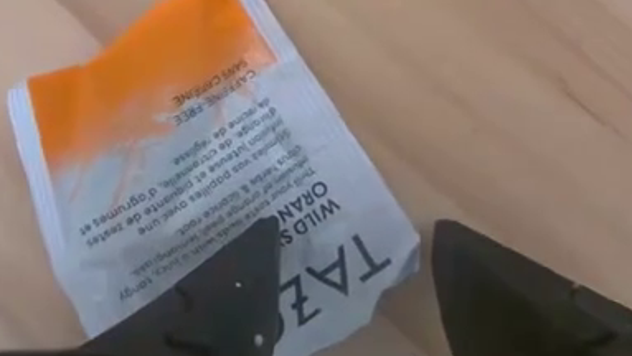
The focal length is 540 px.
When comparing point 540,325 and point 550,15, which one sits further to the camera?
point 550,15

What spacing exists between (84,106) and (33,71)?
0.014 m

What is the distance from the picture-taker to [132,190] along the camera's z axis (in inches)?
4.45

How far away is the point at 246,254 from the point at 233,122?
0.120ft

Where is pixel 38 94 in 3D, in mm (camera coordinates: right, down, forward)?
(-59, -18, 113)

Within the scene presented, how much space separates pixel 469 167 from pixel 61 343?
0.303ft

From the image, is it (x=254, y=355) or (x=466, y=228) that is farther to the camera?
(x=466, y=228)

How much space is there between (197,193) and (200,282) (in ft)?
0.131

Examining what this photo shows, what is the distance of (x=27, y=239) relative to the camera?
0.369 ft

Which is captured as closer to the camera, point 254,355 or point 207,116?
point 254,355

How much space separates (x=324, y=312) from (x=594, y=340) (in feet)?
0.193

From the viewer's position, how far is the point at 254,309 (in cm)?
7.8

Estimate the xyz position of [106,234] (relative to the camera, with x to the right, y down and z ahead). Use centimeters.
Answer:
(-4.4, 1.2, 11.3)

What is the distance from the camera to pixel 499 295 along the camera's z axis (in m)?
0.080

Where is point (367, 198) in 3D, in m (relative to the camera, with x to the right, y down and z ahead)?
(0.011, 0.004, 0.113)

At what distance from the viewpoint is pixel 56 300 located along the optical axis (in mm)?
112

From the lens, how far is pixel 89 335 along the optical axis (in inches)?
4.39

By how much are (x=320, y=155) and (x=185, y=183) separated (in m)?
0.029

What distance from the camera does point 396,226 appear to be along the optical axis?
113 mm

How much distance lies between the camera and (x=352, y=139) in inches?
4.46

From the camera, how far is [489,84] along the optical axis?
0.114 meters
